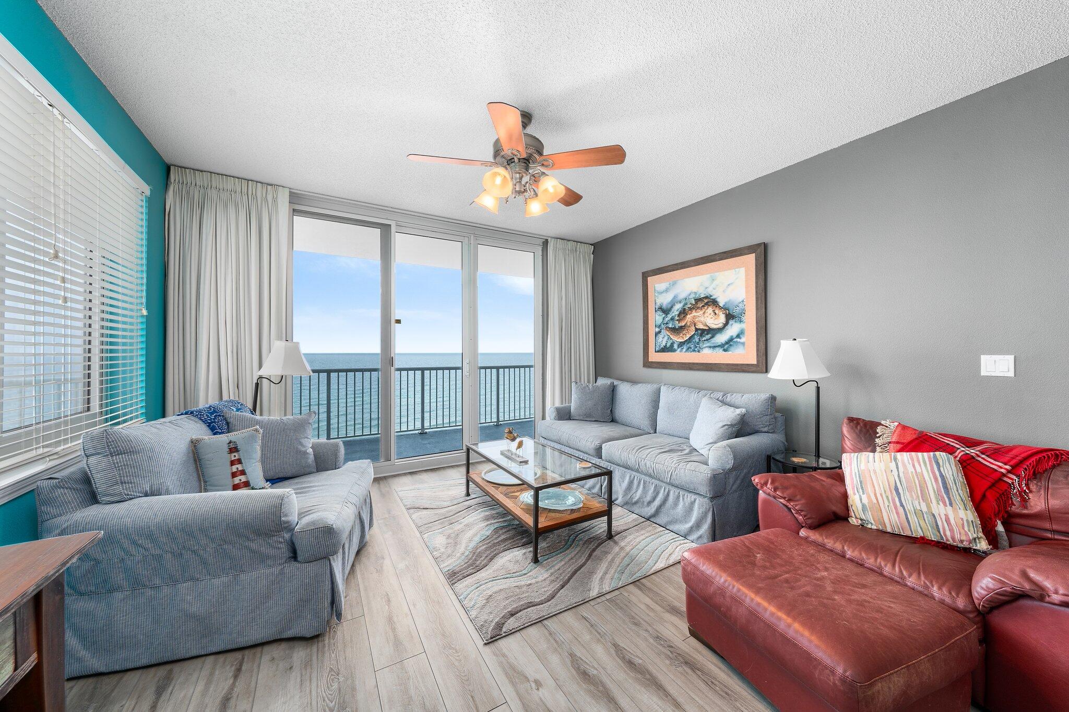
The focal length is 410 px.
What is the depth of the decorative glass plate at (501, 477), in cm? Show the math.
Edge pixels: (481, 473), (522, 482)
Actual size ≈ 29.8 cm
Size in pixels = √((522 − 481)² + (482 − 473)²) = 42 px
Depth = focal length × actual size / size in pixels = 410 × 29.8 / 42 = 290.9 cm
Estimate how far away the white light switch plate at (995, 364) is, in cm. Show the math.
Edge pixels: (981, 366), (1014, 366)
Actual size ≈ 17.1 cm
Size in pixels = 1014 − 981 = 33 px
Depth = focal length × actual size / size in pixels = 410 × 17.1 / 33 = 212.5 cm
